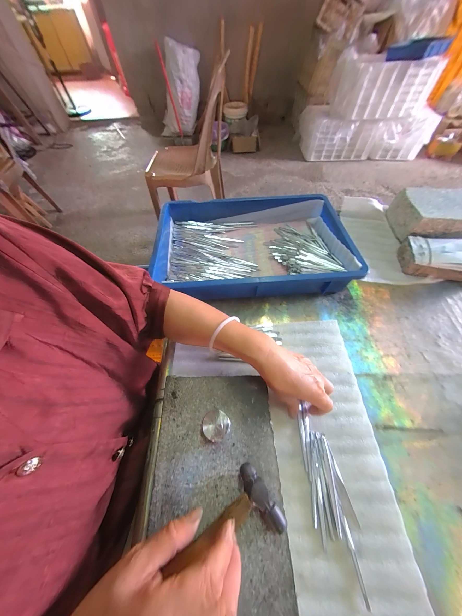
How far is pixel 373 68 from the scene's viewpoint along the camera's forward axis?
1.385 meters

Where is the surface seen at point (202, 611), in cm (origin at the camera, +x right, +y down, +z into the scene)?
(-2.0, 20.6, 13.6)

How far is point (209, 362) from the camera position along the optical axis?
36.9cm

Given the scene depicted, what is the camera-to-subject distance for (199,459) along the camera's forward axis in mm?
249

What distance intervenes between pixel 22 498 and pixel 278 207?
0.643 metres

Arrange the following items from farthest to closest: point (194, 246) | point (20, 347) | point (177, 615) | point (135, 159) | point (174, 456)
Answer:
point (135, 159)
point (194, 246)
point (174, 456)
point (20, 347)
point (177, 615)

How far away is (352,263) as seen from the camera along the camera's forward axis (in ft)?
1.354

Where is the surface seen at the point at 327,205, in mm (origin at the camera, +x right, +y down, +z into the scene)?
(247, -260, 508)

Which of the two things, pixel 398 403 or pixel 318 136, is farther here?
pixel 318 136

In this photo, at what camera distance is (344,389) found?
0.336m

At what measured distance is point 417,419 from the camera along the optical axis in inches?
12.32

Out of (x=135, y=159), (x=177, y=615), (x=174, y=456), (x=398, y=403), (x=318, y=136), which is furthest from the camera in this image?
(x=135, y=159)

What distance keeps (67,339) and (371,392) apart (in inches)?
17.51

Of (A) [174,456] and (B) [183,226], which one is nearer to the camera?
(A) [174,456]

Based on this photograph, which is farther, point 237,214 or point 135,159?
point 135,159

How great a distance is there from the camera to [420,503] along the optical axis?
0.264m

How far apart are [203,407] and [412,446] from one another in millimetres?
315

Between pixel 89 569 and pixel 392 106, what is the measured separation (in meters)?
2.681

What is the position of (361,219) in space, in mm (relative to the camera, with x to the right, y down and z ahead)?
(381, -258, 585)

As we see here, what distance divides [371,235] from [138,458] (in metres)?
0.721

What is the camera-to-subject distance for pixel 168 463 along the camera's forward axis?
247 millimetres

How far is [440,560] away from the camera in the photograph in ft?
0.774

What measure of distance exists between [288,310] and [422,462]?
30.0 centimetres
